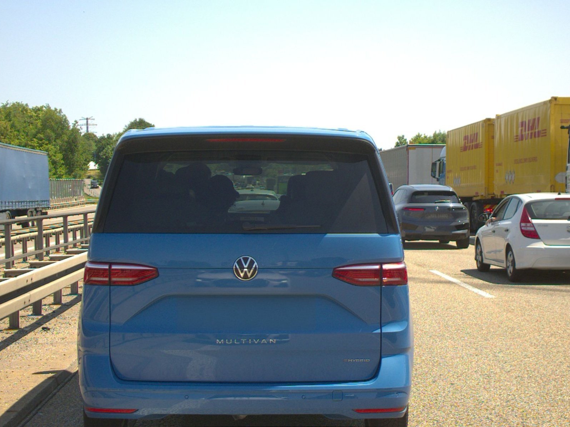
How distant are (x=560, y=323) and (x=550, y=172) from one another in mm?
20886

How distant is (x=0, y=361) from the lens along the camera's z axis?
10.1 m

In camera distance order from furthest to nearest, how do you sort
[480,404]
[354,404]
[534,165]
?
[534,165]
[480,404]
[354,404]

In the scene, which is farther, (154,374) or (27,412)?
(27,412)

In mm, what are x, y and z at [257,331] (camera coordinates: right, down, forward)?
(-143, 611, 6351)

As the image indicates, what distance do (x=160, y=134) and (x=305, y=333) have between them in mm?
1426

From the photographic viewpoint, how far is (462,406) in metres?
8.65

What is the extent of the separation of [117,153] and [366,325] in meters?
1.58

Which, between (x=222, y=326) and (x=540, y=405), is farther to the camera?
(x=540, y=405)

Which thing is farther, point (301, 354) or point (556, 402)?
point (556, 402)

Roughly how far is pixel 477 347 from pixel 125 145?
246 inches

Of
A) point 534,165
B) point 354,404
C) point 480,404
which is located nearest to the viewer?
point 354,404

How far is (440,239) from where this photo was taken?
32.2 m

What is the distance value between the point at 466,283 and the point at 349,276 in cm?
1368

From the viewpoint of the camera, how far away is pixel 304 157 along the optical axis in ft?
21.2

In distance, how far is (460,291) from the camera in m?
18.2

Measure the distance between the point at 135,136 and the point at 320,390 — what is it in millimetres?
1818

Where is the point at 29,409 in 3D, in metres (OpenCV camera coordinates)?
(-1.68, 1.28, 8.01)

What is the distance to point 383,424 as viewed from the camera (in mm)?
6356

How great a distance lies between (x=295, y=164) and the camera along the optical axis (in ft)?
21.0

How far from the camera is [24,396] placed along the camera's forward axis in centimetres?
853

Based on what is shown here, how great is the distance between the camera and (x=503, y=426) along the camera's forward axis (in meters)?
7.99

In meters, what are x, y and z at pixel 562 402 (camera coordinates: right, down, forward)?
(1.98, 1.34, 8.74)
